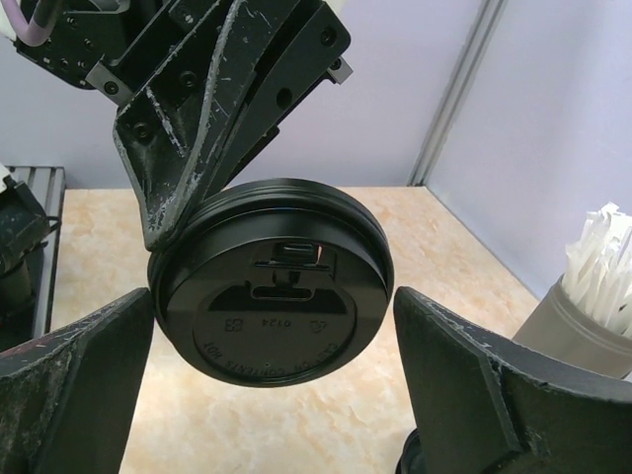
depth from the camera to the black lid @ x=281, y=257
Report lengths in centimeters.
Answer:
Roughly 12.8 cm.
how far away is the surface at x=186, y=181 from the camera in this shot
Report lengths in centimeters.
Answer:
13.8 cm.
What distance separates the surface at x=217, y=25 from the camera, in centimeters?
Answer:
Depth: 16.9 cm.
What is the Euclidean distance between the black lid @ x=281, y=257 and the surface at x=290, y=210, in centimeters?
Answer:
About 1.4 cm.
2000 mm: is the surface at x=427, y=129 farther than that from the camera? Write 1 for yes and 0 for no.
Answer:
0
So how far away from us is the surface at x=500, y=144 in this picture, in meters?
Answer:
Approximately 0.800 m.
